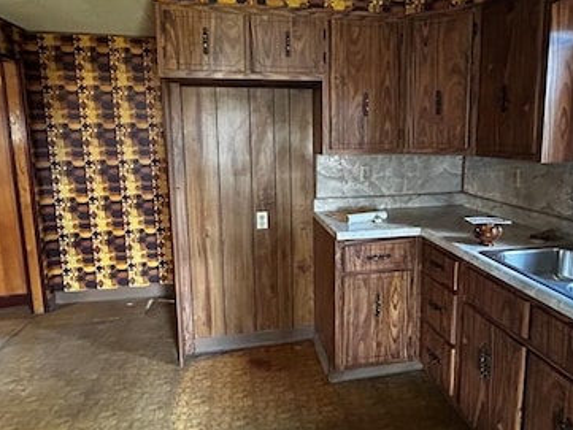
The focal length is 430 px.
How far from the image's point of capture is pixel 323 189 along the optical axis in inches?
119

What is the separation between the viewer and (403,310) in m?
2.63

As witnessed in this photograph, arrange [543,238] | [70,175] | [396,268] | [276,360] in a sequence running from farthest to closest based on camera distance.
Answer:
[70,175]
[276,360]
[396,268]
[543,238]

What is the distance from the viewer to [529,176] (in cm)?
245

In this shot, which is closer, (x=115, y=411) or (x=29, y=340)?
(x=115, y=411)

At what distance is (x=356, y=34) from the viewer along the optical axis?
2.60 m

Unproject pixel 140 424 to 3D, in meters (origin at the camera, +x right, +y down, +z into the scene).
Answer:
(-0.76, 1.11, 2.45)

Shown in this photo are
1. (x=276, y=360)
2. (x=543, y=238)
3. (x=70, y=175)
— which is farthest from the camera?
(x=70, y=175)

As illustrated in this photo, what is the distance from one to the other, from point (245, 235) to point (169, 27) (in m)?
1.45

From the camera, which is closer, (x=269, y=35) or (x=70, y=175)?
(x=269, y=35)

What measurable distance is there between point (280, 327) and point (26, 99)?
9.32 ft

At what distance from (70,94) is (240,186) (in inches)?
76.4

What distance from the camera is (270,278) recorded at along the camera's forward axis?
3.21 metres

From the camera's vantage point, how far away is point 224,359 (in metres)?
3.09

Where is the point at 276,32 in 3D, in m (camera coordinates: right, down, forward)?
(-0.05, -1.11, 2.54)

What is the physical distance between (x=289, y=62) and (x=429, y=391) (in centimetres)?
216

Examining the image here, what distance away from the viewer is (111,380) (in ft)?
9.49

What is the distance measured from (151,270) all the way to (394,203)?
2.44 m

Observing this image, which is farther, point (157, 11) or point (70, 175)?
point (70, 175)

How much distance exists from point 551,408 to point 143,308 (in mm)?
3304

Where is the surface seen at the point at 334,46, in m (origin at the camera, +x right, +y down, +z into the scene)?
(0.31, -1.06, 2.60)

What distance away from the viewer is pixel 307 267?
3223 millimetres

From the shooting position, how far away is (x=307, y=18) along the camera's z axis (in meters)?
2.55
